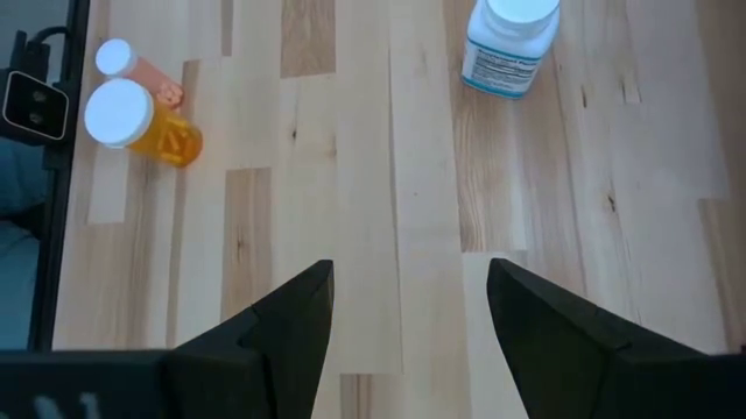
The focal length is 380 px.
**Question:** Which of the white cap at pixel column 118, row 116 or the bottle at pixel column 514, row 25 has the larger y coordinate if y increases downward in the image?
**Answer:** The white cap.

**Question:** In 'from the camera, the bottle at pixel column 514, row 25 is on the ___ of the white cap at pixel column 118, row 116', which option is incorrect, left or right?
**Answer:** Left.

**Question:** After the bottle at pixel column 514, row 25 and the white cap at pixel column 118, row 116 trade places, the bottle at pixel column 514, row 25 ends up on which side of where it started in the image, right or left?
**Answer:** Left.

